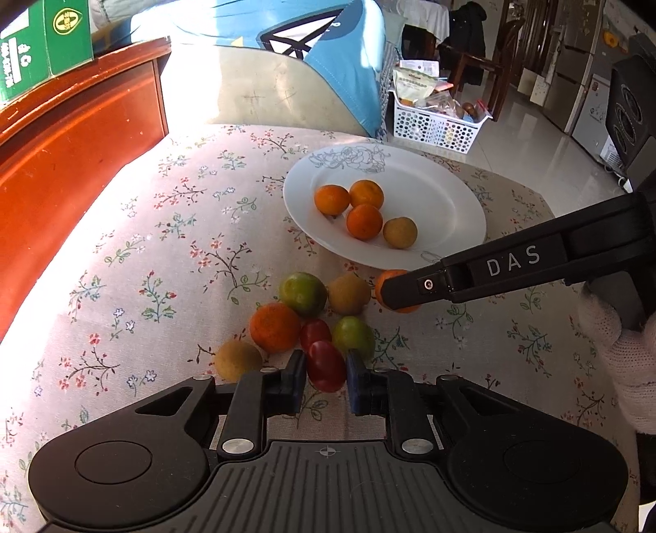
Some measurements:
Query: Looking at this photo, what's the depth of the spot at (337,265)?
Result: roughly 25 centimetres
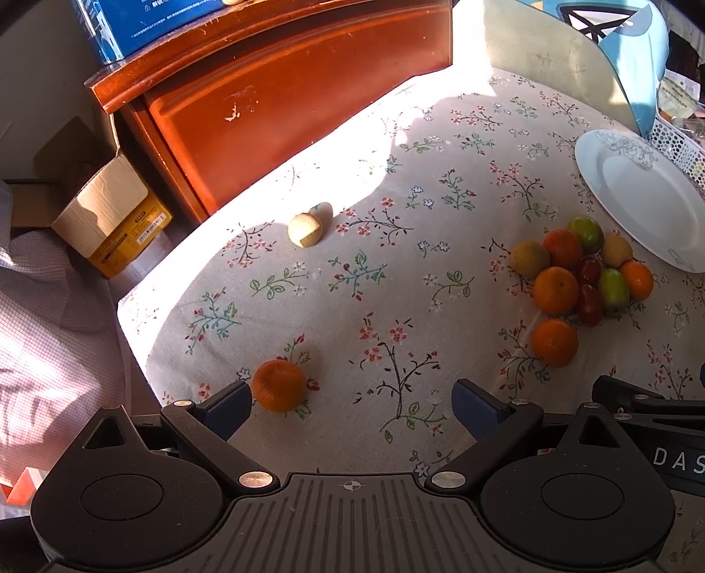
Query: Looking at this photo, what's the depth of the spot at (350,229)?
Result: roughly 26 centimetres
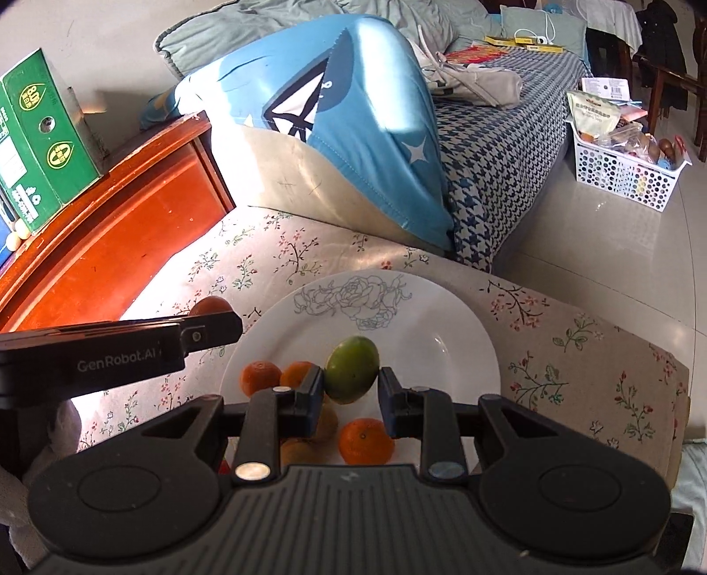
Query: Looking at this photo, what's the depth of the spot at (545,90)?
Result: roughly 59 centimetres
